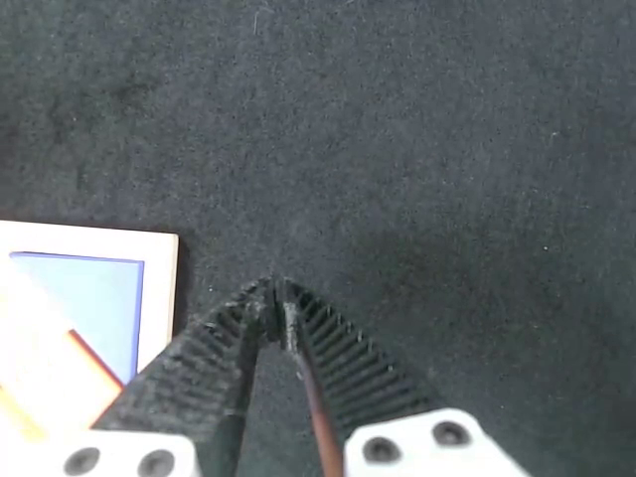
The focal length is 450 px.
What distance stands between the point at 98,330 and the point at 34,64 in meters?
0.102

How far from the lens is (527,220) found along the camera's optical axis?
0.609ft

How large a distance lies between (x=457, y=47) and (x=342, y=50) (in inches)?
1.84

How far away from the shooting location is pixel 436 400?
88 mm

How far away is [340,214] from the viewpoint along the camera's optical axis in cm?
18.0

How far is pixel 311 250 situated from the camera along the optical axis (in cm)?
17.9

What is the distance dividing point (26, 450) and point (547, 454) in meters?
0.203

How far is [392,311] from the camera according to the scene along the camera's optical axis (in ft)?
0.594

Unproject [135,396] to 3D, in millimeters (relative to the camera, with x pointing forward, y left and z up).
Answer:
(87, 34, -31)

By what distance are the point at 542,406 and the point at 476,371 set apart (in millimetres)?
31

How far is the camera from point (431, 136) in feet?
0.599

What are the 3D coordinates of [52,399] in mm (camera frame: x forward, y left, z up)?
(167, 96, -62)

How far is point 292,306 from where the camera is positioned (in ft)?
0.394

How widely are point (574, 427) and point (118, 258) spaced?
19.4cm

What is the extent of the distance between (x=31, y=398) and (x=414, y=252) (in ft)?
0.508

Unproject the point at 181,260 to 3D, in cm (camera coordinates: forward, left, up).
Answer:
(17.4, 5.0, -1.1)

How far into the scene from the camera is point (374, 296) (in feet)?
0.592

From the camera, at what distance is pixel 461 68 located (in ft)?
0.601
